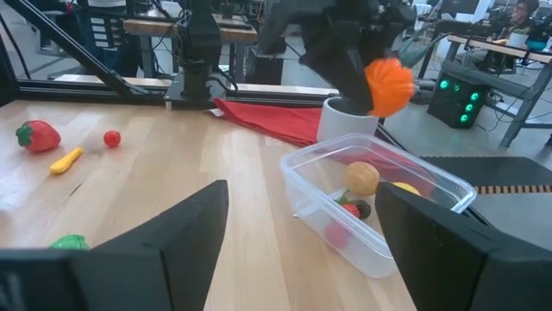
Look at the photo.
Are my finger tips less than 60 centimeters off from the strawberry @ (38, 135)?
yes
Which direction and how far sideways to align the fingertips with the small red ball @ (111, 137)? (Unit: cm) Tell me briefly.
Roughly 26.4 centimeters left for the small red ball @ (111, 137).
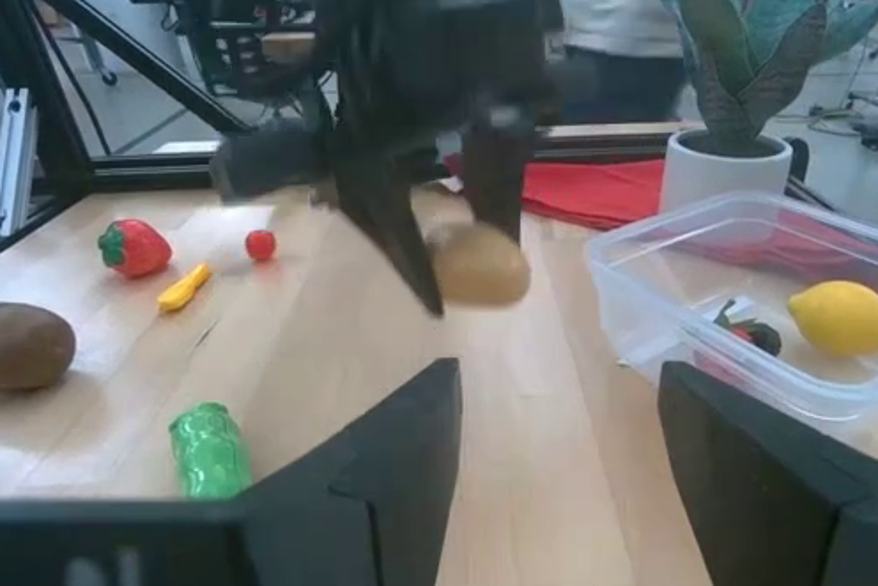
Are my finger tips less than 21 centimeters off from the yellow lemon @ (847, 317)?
no
